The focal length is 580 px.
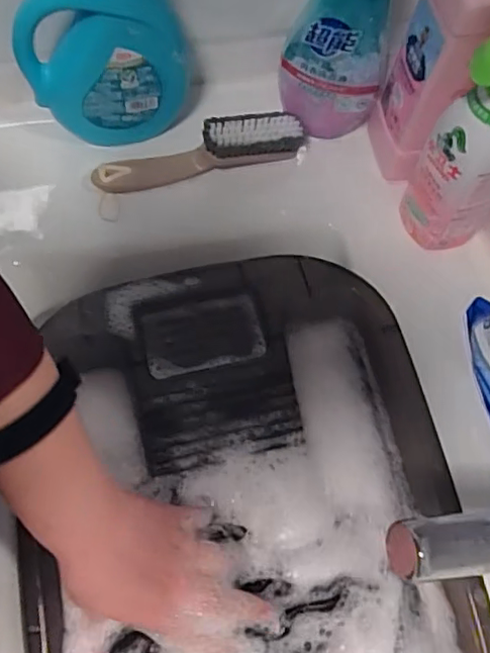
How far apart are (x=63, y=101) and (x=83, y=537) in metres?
0.391

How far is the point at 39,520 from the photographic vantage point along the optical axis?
1.167 ft

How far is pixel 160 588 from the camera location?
0.414m

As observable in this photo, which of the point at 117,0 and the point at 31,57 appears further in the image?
the point at 31,57

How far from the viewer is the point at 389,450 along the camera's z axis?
0.500m

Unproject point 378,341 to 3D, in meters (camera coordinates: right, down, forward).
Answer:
(0.115, 0.009, 0.526)

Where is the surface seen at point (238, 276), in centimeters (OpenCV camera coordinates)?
(-0.8, -4.8, 52.2)

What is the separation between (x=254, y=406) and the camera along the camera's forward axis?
1.673 ft

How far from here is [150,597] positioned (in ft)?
1.345

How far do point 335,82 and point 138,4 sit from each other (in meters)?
0.196

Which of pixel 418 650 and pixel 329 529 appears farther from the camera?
pixel 329 529

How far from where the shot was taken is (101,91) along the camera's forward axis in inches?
20.44

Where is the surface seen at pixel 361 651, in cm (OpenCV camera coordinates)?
(8.0, 22.9, 44.3)

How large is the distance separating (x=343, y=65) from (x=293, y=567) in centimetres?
43.4

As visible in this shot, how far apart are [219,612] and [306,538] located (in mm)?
93

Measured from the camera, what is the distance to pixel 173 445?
1.633 feet

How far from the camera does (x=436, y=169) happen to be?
48.3cm

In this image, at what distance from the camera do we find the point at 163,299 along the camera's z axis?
51.3 cm

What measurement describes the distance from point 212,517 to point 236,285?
195mm

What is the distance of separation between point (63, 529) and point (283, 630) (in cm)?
19.7
